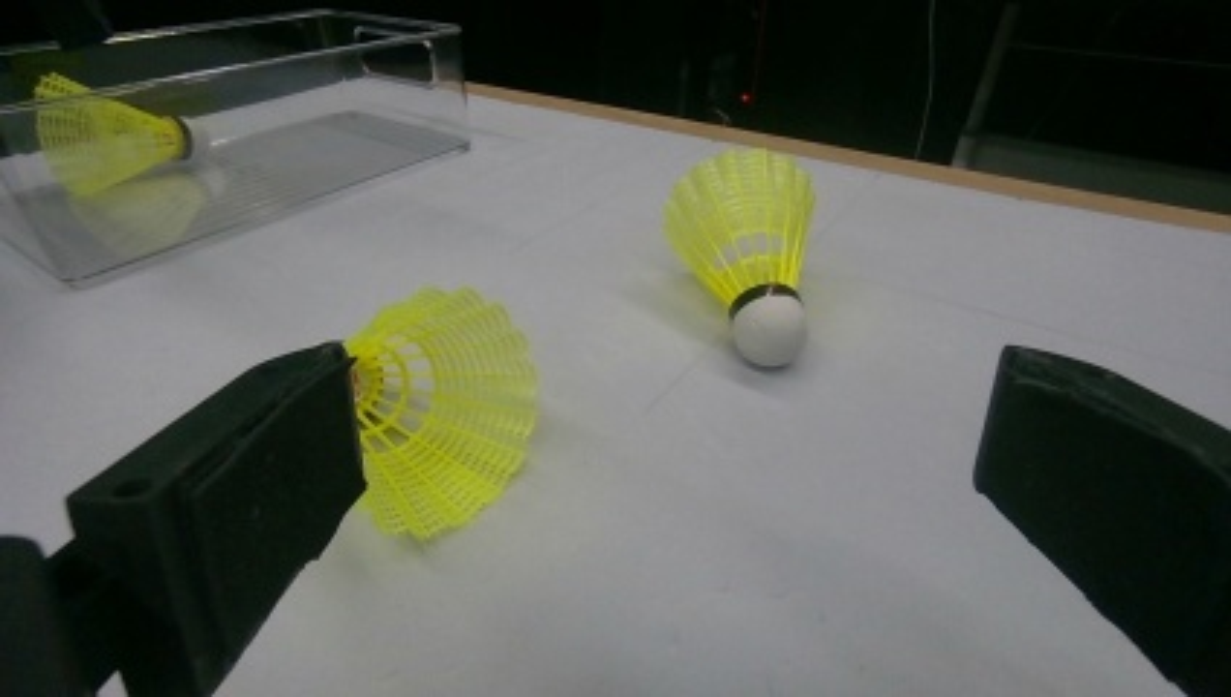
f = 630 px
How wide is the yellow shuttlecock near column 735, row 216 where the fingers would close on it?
approx. 5.0 cm
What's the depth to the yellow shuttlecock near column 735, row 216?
approx. 24.3 cm
